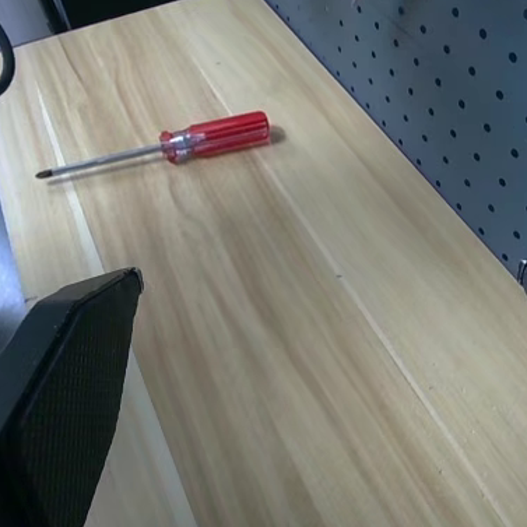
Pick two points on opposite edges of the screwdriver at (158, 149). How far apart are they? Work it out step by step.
Real size ≈ 18.1 cm
Endpoints: (38, 177), (269, 125)
Size in the image = √((269 - 38)² + (177 - 125)²) = 237 px
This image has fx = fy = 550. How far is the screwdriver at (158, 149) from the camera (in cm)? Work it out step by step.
Depth = focal length · real size / size in the image = 550 · 18.1 / 237 = 42.0 cm
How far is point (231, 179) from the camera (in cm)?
41.5
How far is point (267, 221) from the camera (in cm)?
38.8
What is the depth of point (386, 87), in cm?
41.2
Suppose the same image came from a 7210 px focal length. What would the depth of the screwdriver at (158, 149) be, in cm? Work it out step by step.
Depth = focal length · real size / size in the image = 7210 · 18.1 / 237 = 550.6 cm
